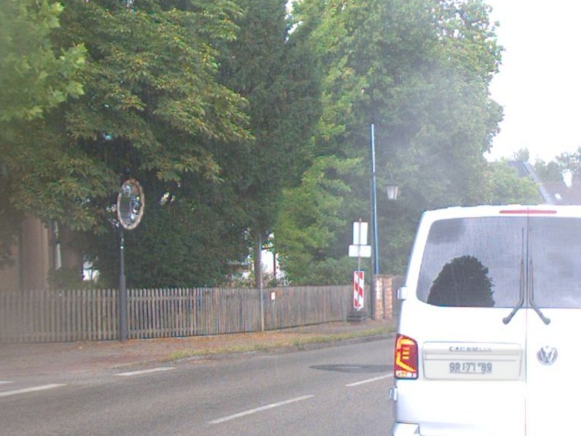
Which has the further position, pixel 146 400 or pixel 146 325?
pixel 146 325

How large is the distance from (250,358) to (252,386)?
16.5 feet

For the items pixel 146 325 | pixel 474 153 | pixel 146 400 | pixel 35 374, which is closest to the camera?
pixel 146 400

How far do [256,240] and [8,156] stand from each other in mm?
7725

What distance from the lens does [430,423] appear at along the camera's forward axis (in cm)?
787

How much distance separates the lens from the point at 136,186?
25.5 m

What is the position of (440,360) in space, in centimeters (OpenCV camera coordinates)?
(96, 87, 790)

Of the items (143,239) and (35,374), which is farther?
(143,239)

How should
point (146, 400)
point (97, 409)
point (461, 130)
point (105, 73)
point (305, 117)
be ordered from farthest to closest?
point (461, 130), point (305, 117), point (105, 73), point (146, 400), point (97, 409)

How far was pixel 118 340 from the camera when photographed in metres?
25.8

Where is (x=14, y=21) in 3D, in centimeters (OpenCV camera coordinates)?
(-417, -285, 1958)

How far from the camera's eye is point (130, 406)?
47.5 feet

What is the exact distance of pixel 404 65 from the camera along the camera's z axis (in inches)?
1817

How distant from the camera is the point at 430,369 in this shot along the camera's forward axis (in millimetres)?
7923

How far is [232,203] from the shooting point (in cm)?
2749

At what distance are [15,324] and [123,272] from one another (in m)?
3.57

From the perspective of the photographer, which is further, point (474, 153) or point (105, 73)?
point (474, 153)

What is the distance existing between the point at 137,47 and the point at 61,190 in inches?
119

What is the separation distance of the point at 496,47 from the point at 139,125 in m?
35.5

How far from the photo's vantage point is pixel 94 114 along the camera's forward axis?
23.3m

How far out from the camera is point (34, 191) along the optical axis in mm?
22609

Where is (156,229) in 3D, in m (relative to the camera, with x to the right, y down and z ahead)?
(-2.78, 0.24, 26.54)

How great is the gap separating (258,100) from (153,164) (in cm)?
349
